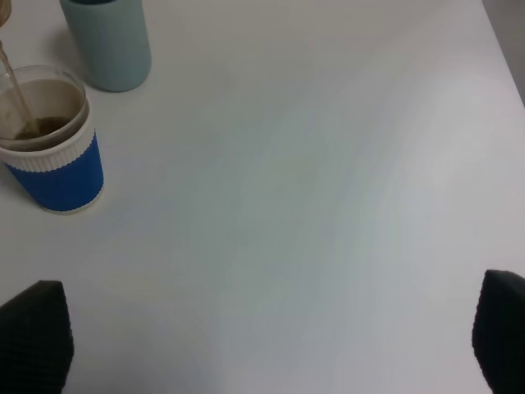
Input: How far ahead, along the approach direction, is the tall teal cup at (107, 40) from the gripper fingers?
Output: Looks like 328 millimeters.
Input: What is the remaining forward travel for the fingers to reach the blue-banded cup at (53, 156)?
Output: Around 203 millimeters forward.
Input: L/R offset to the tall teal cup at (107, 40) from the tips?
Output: My estimate is 129 millimeters to the left.
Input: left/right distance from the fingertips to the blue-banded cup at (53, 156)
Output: Best guess: 135 millimeters to the left.
